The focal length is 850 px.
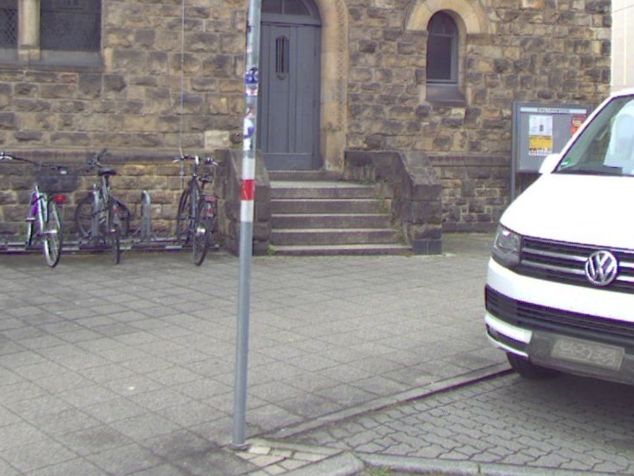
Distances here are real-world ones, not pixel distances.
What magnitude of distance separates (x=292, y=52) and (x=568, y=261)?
8393mm

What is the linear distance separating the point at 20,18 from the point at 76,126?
4.88 feet

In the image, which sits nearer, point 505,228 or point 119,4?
point 505,228

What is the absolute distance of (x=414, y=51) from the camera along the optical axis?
1300cm

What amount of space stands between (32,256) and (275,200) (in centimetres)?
312

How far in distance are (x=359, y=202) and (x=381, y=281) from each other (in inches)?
112

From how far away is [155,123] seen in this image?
10.5 m

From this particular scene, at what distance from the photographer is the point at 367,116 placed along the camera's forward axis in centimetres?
1285

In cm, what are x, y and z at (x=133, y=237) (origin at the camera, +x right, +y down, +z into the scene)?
(-226, -1, 1043)

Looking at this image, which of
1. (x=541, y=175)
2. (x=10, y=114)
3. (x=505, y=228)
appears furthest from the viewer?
(x=10, y=114)

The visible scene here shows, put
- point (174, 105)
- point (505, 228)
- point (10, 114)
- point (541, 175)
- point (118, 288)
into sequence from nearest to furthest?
1. point (505, 228)
2. point (541, 175)
3. point (118, 288)
4. point (10, 114)
5. point (174, 105)

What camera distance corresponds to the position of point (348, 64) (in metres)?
12.7

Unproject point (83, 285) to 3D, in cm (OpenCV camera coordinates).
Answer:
(-216, 42, 783)

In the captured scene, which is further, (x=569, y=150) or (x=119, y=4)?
(x=119, y=4)

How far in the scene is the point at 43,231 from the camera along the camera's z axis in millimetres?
8873

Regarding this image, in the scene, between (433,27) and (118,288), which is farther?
(433,27)

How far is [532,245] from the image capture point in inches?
194

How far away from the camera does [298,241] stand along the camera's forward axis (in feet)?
34.4

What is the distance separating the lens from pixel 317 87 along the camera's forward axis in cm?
1283

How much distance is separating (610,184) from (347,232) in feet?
19.2

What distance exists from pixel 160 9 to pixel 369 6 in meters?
3.51

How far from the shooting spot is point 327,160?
1268 cm

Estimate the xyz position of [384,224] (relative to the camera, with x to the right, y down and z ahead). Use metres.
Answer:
(0.88, -0.19, 11.20)
